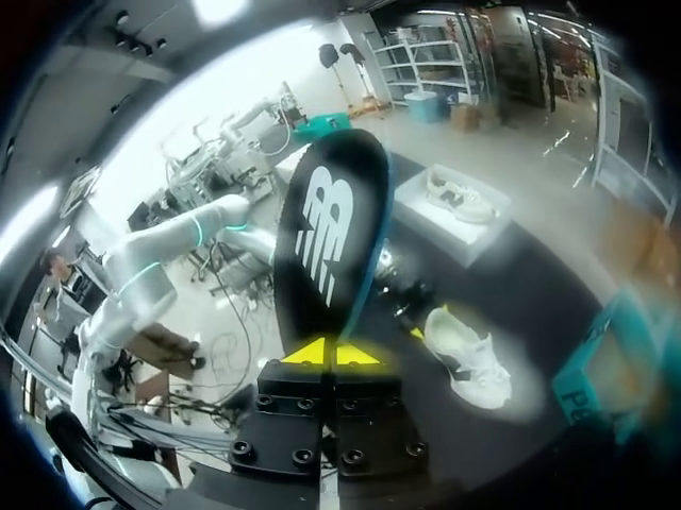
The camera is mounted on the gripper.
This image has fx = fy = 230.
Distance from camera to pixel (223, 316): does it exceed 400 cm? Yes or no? No.
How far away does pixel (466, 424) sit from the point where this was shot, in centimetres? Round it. 33 cm.
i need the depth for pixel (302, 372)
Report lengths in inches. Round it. 3 in.
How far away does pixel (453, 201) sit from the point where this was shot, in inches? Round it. 27 in.
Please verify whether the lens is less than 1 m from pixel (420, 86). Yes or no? No.
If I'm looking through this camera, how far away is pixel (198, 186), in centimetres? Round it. 179 cm.
